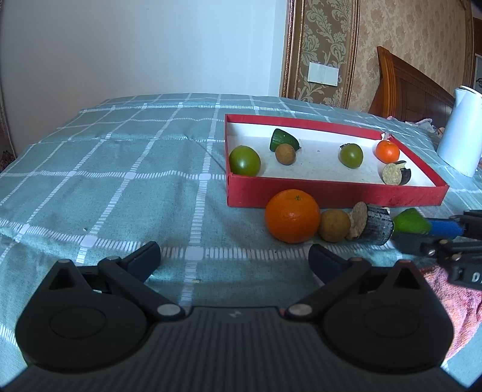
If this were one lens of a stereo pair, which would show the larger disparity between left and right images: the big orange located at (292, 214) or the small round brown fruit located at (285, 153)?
the big orange
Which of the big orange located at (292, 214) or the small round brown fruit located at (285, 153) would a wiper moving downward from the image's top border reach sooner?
the small round brown fruit
